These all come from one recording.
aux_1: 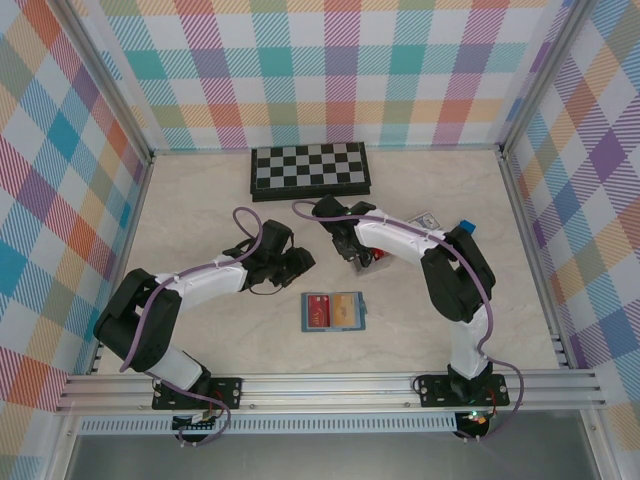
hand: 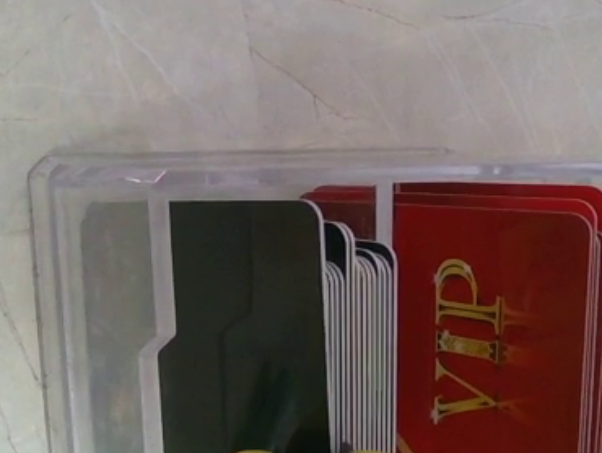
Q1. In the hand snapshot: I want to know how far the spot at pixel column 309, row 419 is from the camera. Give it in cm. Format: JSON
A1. {"result_cm": 9.1}

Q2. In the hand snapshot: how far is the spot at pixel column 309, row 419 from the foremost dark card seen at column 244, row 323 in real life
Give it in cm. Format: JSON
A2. {"result_cm": 1.7}

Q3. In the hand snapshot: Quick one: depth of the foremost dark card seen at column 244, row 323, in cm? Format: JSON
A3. {"result_cm": 9.5}

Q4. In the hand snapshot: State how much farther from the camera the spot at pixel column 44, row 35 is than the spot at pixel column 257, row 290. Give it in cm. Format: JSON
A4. {"result_cm": 3.0}

